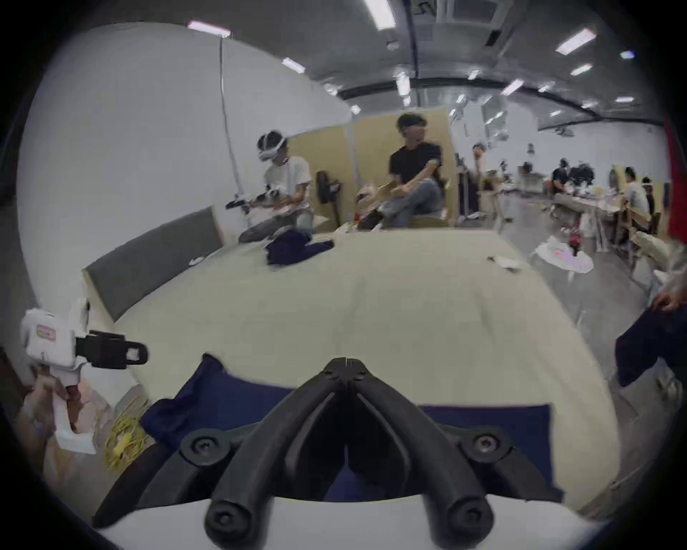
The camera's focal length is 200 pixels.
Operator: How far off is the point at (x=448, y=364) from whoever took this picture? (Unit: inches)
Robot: 12.3in
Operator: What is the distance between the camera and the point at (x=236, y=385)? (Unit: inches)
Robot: 12.7in
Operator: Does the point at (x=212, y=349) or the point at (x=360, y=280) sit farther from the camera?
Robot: the point at (x=360, y=280)
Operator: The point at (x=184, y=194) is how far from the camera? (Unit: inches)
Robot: 48.4in
